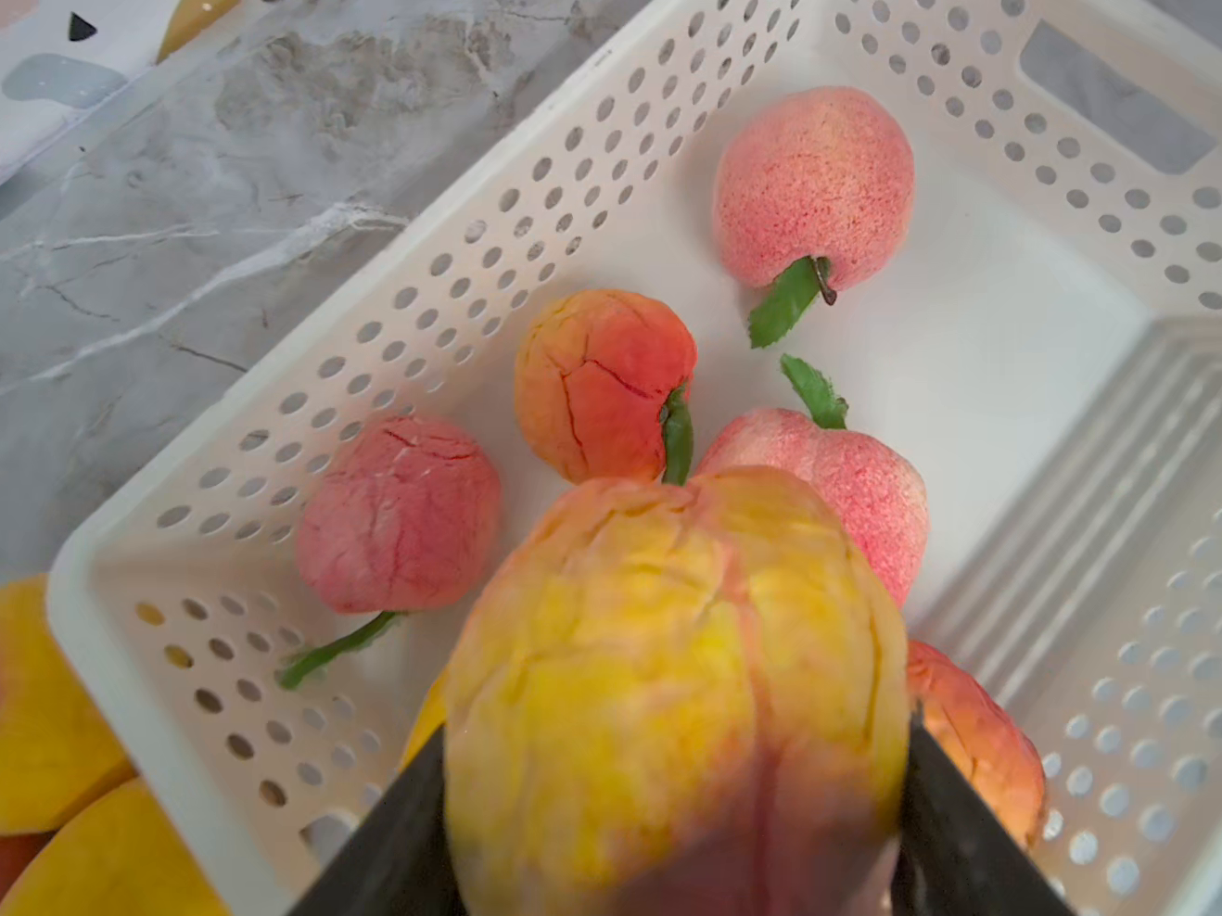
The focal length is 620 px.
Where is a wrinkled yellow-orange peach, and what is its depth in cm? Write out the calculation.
Position in the image: (607, 353)
Opposite edges: (517, 362), (662, 405)
Apparent span = √((662 - 517)² + (405 - 362)²) = 151 px
Real span ≈ 5.0 cm
Depth = focal length × real span / apparent span = 620 × 5.0 / 151 = 20.5 cm
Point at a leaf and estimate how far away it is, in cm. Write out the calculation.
Position in the image: (811, 384)
Opposite edges: (785, 355), (844, 428)
Apparent span = √((844 - 785)² + (428 - 355)²) = 94 px
Real span ≈ 2.8 cm
Depth = focal length × real span / apparent span = 620 × 2.8 / 94 = 18.5 cm
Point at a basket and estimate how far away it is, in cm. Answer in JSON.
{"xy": [1194, 357], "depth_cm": 25.0}
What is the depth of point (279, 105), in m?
0.292
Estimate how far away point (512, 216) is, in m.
0.208
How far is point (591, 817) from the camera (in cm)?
6.4
